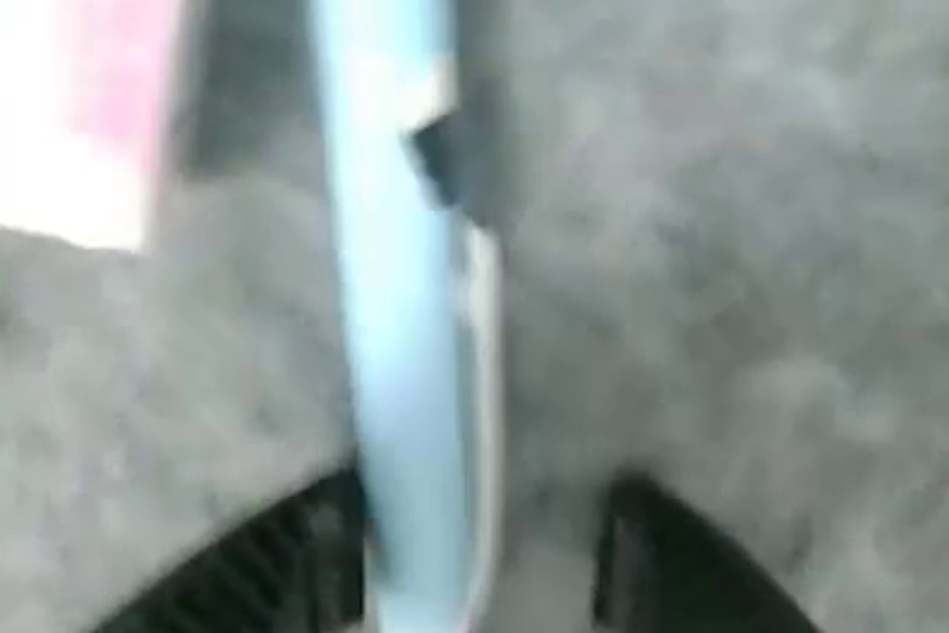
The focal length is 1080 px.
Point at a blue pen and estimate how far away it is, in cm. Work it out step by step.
Location: (382, 111)
Edges: (334, 240), (479, 224)
Size in pixels = sqrt((479 - 334)**2 + (240 - 224)**2) = 146 px
True size ~ 1.4 cm
Distance from the camera = focal length * true size / size in pixels = 1080 * 1.4 / 146 = 10.4 cm
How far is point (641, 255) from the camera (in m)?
0.106
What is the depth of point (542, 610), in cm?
12.5
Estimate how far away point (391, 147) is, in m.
0.098
